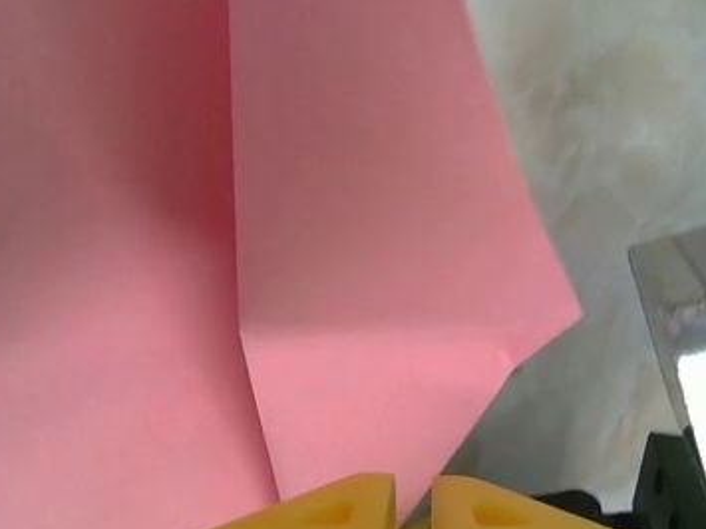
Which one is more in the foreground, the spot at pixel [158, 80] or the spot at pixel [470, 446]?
The spot at pixel [158, 80].
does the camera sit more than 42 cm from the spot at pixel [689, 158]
No.
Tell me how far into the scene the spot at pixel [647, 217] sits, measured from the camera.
22.2 cm.
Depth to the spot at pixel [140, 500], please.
13.3 cm.
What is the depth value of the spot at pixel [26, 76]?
10.5 cm.
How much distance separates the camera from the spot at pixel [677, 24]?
20.4 cm.
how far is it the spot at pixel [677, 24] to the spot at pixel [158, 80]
15.1 cm.
